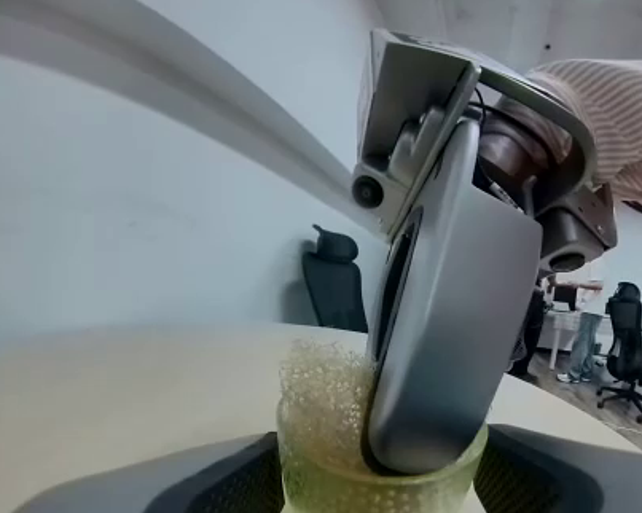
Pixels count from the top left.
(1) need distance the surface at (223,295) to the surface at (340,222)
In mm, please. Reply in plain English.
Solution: The distance of the surface at (223,295) from the surface at (340,222) is about 869 millimetres.
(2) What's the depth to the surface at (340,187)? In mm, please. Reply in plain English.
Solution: From the viewpoint of this photo, the surface at (340,187) is 1468 millimetres away.
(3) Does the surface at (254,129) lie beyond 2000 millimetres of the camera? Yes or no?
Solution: No.
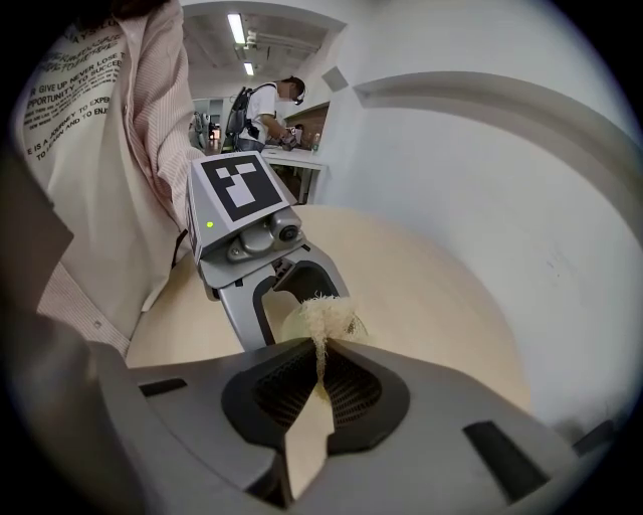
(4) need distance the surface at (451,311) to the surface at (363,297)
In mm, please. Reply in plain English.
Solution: The distance of the surface at (451,311) from the surface at (363,297) is about 252 millimetres.
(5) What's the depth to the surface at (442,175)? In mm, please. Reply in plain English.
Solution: From the viewpoint of this photo, the surface at (442,175) is 543 millimetres away.
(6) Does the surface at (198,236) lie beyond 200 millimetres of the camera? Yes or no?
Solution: No.
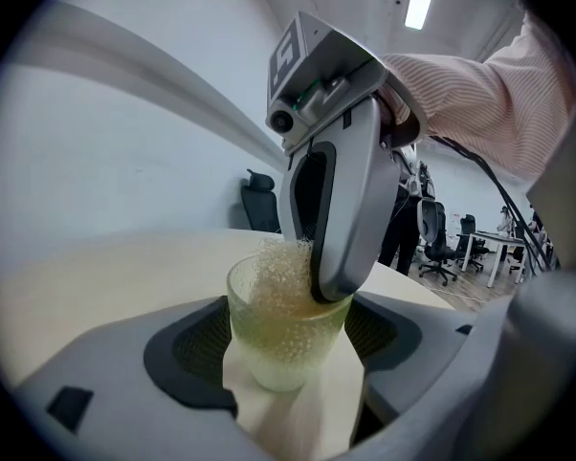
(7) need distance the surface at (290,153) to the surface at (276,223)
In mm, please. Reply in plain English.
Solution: The distance of the surface at (290,153) from the surface at (276,223) is about 1215 millimetres.
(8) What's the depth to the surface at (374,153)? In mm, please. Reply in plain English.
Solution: From the viewpoint of this photo, the surface at (374,153) is 66 millimetres away.
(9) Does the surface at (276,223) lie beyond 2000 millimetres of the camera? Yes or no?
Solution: No.
